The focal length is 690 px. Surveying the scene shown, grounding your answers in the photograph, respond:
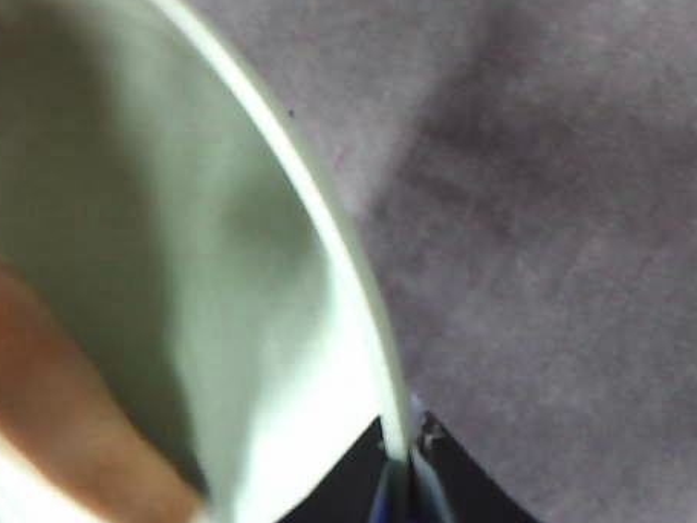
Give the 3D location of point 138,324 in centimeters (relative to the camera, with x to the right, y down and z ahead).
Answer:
(-5.4, 1.7, 18.4)

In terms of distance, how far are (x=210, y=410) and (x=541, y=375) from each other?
0.139m

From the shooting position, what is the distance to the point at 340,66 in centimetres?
35.6

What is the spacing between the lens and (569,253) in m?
0.266

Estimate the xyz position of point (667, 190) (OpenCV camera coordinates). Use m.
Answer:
(0.119, -0.027, 0.252)

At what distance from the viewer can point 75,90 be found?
6.71 inches

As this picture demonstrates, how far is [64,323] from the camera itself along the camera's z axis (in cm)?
19.3

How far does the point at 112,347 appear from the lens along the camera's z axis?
0.189 m

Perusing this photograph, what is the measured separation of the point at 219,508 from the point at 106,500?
0.029 meters

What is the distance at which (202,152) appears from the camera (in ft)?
0.516

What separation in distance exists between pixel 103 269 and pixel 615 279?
0.584ft

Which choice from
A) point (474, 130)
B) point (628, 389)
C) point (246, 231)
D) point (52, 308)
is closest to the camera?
point (246, 231)

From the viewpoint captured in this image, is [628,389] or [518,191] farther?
[518,191]

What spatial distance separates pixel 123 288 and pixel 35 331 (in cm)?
2.9

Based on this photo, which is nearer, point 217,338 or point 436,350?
point 217,338

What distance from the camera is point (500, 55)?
0.307 m

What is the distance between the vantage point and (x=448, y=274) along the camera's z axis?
0.297 metres

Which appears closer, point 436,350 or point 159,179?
point 159,179

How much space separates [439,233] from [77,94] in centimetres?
17.1

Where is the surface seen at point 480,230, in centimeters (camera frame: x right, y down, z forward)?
(5.7, -1.4, 29.3)

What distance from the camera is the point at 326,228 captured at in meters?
0.104

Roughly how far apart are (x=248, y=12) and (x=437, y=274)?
197 mm

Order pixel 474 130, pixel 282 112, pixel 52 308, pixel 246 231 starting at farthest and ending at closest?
pixel 474 130 → pixel 52 308 → pixel 246 231 → pixel 282 112
